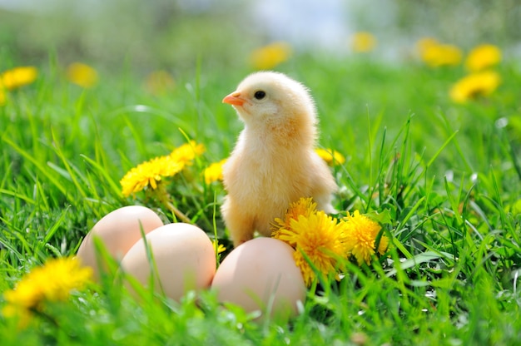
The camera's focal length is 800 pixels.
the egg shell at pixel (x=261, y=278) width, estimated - 4.3 cm
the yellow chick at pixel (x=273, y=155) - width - 5.1 cm
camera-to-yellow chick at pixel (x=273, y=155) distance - 42.0 cm
